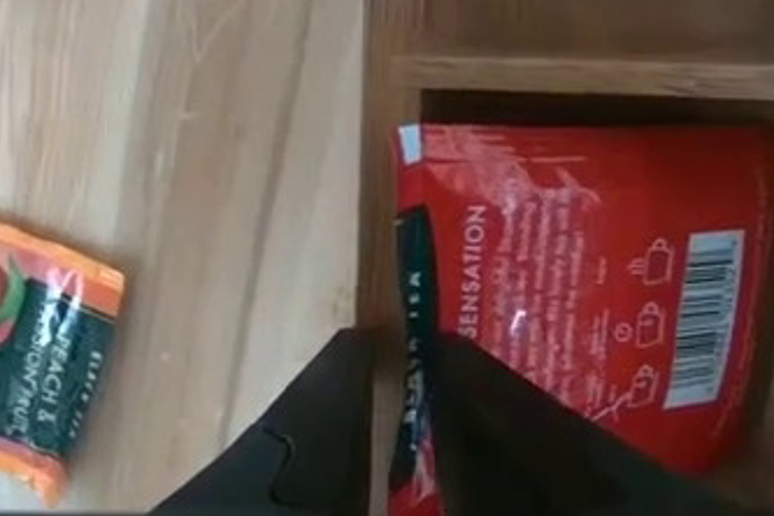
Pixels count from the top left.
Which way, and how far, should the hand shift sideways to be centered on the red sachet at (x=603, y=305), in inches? 1.2 inches to the right
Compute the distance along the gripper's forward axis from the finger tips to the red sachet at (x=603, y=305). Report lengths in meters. 0.007 meters
